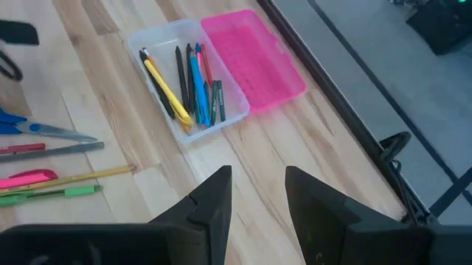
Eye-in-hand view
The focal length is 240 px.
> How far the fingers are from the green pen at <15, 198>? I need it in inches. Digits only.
13.9
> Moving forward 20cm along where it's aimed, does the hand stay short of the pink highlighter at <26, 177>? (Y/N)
N.
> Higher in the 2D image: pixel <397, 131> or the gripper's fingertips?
Pixel <397, 131>.
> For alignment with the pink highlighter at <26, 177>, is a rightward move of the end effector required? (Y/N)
N.
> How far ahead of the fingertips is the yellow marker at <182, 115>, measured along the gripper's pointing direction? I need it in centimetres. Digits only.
27.7
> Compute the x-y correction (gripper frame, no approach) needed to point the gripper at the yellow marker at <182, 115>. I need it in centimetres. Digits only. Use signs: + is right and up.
(-9.7, -5.2)
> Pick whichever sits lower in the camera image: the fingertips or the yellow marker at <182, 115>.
The fingertips.
